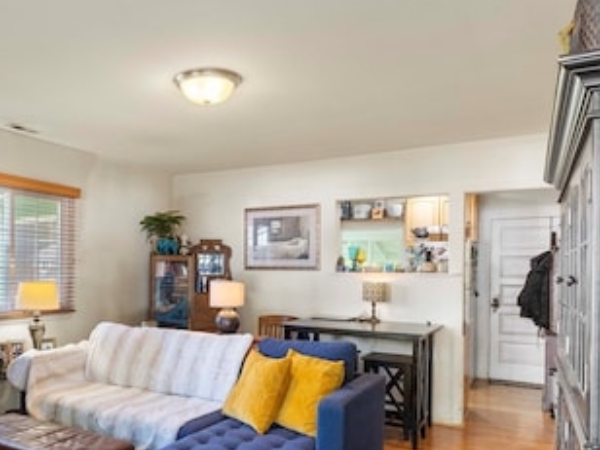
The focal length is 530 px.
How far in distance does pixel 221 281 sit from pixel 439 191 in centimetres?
214

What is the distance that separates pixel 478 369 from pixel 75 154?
17.4ft

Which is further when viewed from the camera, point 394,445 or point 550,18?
point 394,445

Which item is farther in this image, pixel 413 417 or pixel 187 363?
pixel 413 417

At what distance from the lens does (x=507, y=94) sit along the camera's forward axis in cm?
374

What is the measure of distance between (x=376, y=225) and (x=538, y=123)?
5.39ft

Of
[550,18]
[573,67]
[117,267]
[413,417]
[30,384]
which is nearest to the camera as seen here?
[573,67]

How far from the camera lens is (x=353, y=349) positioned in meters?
3.30

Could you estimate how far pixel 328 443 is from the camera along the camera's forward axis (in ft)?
8.36

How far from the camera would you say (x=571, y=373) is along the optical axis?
175cm

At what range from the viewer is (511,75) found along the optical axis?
338 centimetres

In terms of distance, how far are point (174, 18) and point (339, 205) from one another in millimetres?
3398

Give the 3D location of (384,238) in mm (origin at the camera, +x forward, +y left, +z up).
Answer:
(5599, -777, -162)

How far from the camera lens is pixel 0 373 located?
355 centimetres

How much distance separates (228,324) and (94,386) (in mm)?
1689

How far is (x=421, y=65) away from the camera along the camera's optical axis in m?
3.14

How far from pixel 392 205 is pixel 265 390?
298cm

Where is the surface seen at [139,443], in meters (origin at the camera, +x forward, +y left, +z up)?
(2.82, 0.92, -1.26)

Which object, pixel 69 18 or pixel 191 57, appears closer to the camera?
pixel 69 18

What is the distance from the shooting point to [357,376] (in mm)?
3226

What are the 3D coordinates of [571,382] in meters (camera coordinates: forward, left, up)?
(1.72, -0.76, -0.47)

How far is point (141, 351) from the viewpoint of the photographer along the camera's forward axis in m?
3.63

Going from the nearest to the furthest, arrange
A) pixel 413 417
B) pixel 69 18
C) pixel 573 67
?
pixel 573 67 → pixel 69 18 → pixel 413 417
